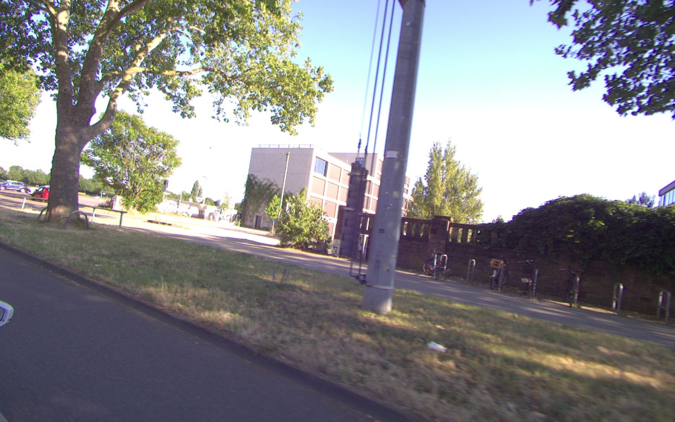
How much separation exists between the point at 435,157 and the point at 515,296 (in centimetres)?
1785

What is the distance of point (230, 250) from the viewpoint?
1251cm

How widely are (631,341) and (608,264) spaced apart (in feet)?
21.1

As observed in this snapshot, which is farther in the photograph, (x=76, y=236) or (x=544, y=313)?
(x=76, y=236)

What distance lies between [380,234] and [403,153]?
1.43 meters

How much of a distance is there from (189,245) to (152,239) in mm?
1384

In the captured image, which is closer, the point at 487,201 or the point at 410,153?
the point at 410,153

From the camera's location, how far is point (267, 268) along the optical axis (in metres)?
9.37

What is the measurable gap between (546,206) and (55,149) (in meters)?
18.2

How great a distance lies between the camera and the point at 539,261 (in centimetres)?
1271

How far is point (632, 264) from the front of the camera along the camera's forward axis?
447 inches

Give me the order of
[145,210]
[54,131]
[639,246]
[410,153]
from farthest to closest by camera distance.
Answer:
[145,210], [54,131], [639,246], [410,153]

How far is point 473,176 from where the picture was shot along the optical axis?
1033 inches

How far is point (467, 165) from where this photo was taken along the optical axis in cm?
2841

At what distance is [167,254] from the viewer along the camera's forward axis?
874 cm

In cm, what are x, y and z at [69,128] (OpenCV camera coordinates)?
(-1012, -331, 1302)

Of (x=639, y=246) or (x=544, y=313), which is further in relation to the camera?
(x=639, y=246)

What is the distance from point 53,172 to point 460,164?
80.1ft

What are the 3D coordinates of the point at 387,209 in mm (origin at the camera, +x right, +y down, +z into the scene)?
(856, -179, 6094)

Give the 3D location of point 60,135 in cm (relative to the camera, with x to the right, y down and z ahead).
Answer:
(-1035, -303, 1292)

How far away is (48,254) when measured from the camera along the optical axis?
6755 mm

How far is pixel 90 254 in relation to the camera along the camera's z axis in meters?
7.42

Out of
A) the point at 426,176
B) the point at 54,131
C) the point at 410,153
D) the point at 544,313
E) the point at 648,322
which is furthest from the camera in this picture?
the point at 426,176
